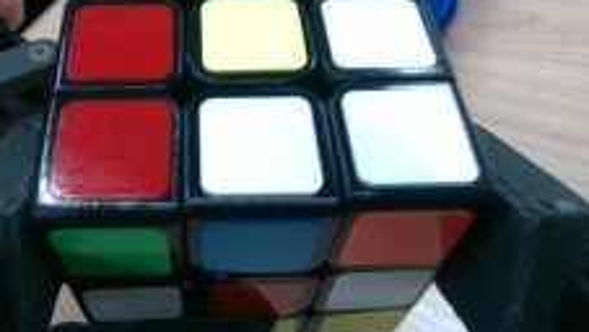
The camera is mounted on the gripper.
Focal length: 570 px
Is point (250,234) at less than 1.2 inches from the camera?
No.
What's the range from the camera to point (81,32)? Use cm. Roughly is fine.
7 centimetres.
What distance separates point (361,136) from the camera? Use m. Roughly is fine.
0.07 metres.
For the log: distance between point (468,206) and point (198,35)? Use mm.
42 millimetres.
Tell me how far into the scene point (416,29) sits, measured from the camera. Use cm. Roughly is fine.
8 centimetres.
